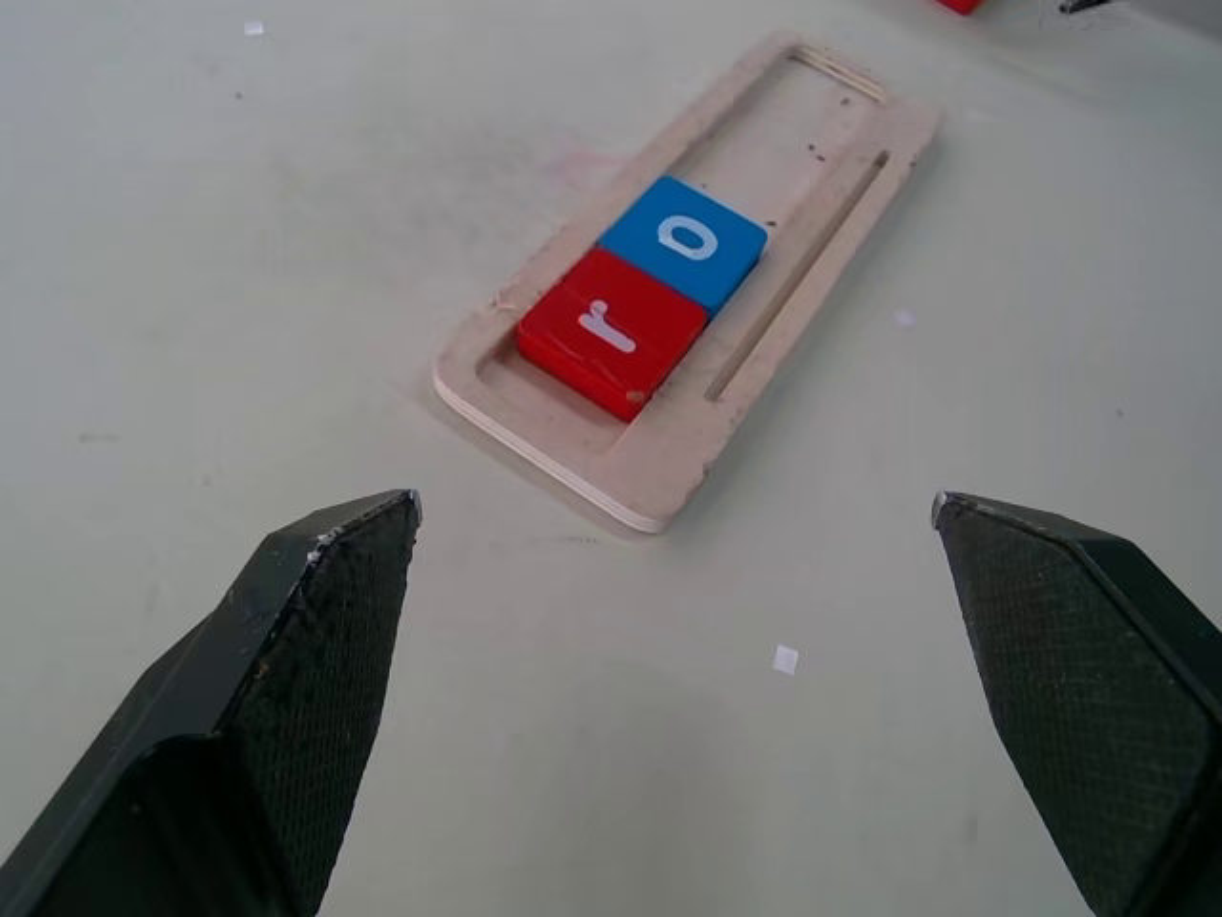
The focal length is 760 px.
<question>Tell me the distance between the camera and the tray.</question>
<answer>0.185 m</answer>
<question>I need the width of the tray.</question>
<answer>0.062 m</answer>
